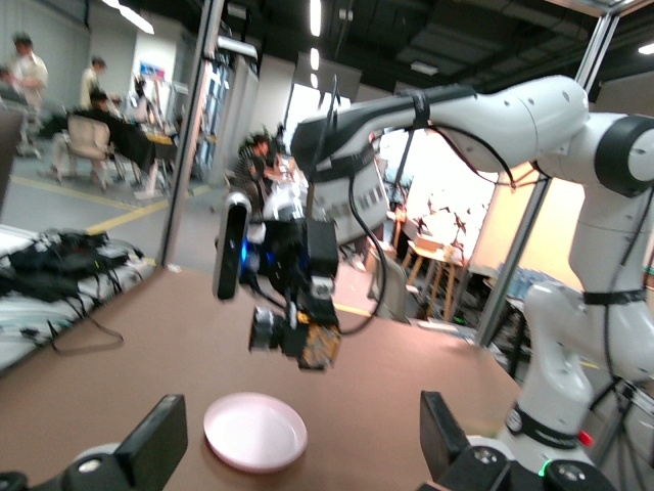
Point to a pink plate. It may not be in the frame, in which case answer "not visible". (257, 432)
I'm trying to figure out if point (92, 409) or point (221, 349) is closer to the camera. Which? point (92, 409)
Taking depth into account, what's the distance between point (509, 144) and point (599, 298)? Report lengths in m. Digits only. 0.309
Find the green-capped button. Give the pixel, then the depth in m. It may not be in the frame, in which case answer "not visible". not visible
